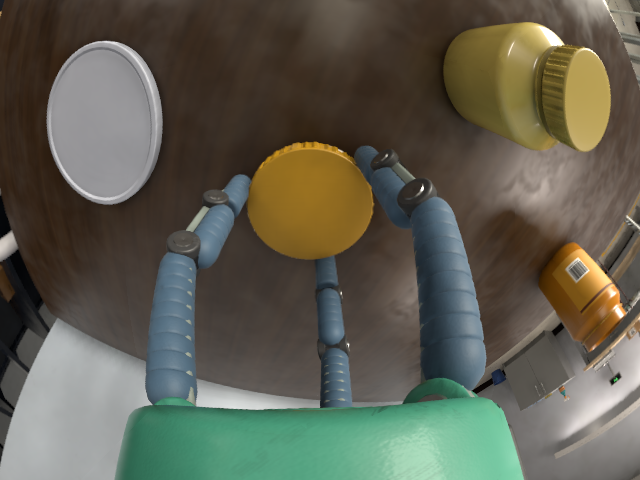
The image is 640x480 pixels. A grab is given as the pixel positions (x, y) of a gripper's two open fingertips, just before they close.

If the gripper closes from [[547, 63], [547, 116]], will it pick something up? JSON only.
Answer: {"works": false, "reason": "too_narrow"}

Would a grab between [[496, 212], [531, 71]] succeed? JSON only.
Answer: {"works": false, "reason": "finger_hits_object"}

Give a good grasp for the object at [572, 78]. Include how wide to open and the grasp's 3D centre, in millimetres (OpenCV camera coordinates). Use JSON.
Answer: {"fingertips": [[536, 161], [538, 14]], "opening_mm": 90, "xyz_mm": [123, -84, 79]}

